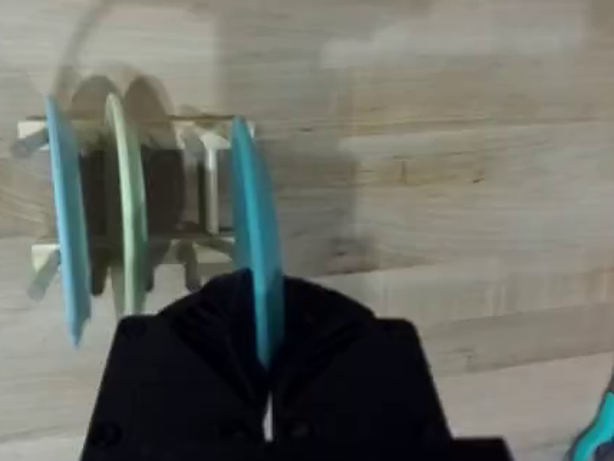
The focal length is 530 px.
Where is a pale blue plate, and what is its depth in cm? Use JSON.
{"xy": [66, 216], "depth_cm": 20.4}
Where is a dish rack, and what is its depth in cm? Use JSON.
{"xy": [187, 158], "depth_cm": 30.8}
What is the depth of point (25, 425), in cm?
34.0
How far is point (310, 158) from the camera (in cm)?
32.6
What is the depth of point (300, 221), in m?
0.34
